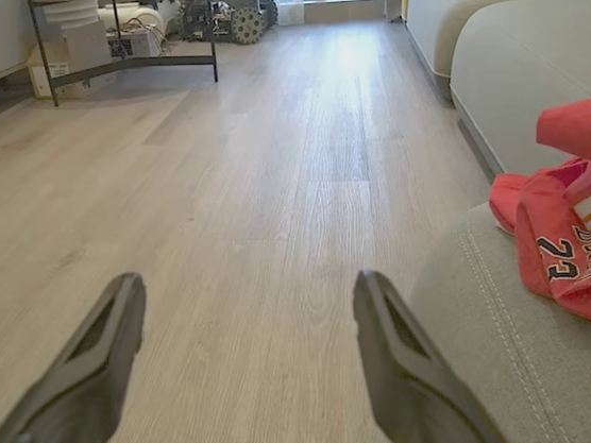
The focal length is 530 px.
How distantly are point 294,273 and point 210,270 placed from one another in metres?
0.17

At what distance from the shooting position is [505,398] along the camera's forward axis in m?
0.33

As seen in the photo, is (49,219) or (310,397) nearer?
(310,397)

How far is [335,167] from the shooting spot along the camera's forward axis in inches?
56.69

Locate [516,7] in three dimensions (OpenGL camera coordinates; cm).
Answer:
(56.3, 55.0, -139.2)

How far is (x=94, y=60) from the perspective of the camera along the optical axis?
7.496 ft

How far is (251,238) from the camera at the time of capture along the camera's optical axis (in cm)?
114.6

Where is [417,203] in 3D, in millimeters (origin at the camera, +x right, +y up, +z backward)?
(274, 41, -1238)

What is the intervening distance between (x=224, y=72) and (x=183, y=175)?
1.16 metres

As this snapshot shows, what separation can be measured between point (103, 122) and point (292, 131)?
0.75 m

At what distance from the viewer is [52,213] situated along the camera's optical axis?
51.24 inches

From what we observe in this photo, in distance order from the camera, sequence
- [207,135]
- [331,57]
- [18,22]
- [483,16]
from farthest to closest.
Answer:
1. [331,57]
2. [18,22]
3. [207,135]
4. [483,16]

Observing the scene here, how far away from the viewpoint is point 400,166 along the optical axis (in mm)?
1428

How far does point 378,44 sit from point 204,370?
2.34 m

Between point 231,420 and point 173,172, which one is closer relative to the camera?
point 231,420

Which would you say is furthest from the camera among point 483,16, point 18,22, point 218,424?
point 18,22

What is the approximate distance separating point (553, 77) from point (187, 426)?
803mm

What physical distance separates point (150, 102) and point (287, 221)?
119.5cm

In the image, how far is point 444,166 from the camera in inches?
55.47

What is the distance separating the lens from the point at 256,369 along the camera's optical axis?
80.5cm

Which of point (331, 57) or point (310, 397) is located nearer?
point (310, 397)

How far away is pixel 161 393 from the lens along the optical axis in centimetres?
76.8

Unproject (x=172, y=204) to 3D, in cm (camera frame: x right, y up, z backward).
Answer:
(-31.1, 4.2, -130.9)
